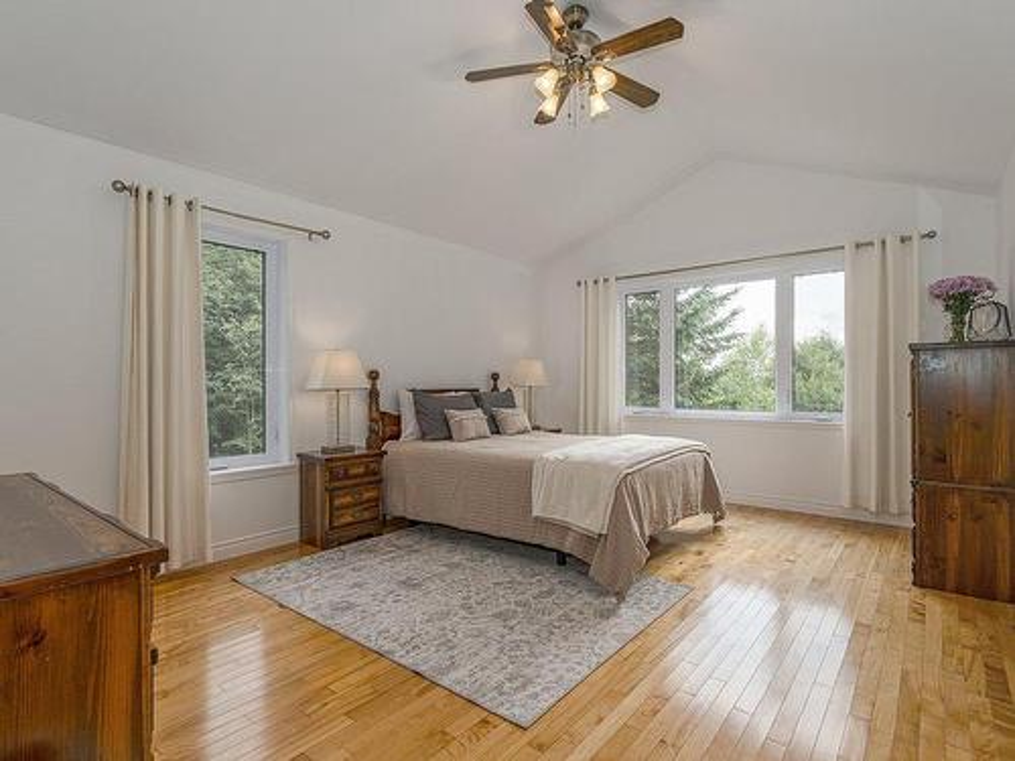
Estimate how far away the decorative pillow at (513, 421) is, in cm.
466.8
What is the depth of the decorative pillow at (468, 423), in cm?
426.2
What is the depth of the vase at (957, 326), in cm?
305.1
